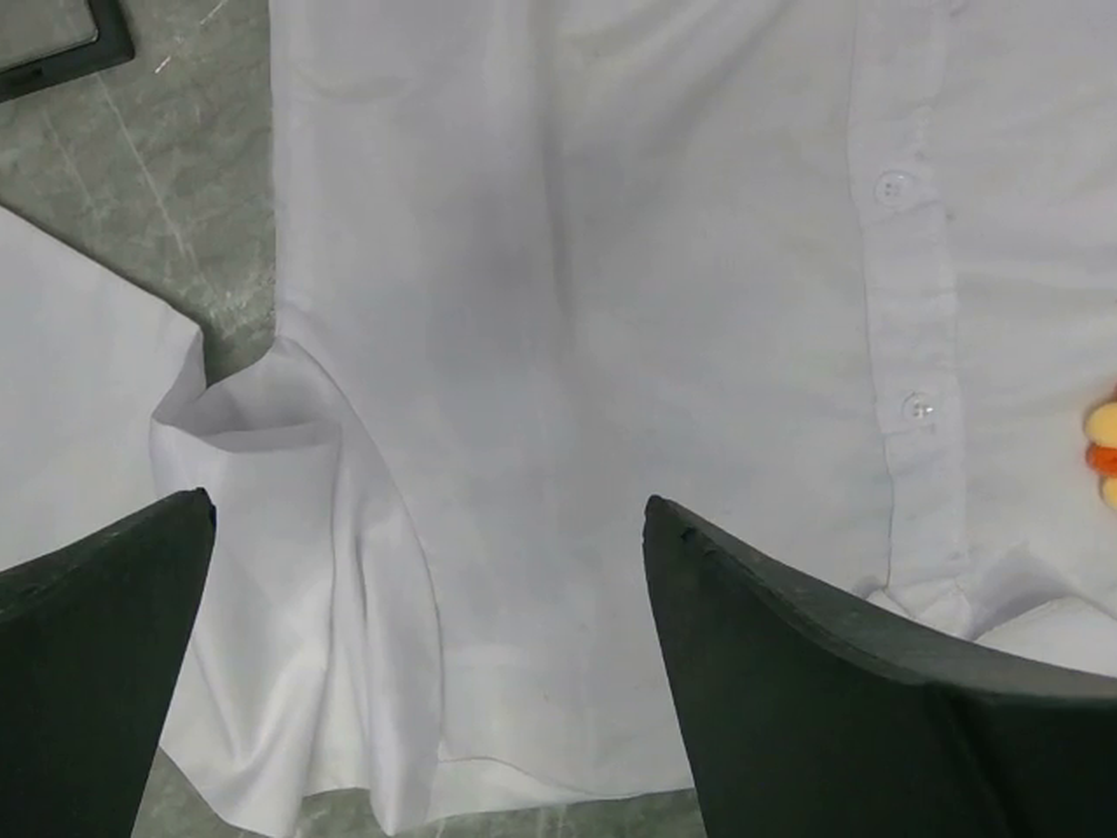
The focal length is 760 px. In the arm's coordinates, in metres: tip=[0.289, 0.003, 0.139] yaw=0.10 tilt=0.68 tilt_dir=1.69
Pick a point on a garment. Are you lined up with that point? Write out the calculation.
Garment: pixel (742, 257)
Where the gripper would land if lowered straight down: (446, 402)
Error right in the picture ≈ 0.101 m
Error up in the picture ≈ 0.051 m
Picture right, in the arm's axes = (cos(yaw), sin(yaw)) = (cos(0.10), sin(0.10)) = (0.995, 0.100)
Picture up, in the arm's axes = (-sin(yaw), cos(yaw)) = (-0.100, 0.995)
Move = error right × picture right + error up × picture up = 0.101 × (0.995, 0.100) + 0.051 × (-0.100, 0.995) = (0.095, 0.061) m
New position = tip + move = (0.289, 0.003) + (0.095, 0.061) = (0.384, 0.064) m
Length of the move = √(0.095² + 0.061²) = 0.113 m
Lined up (within 0.02 m)? 0.113 ≥ 0.02, so no
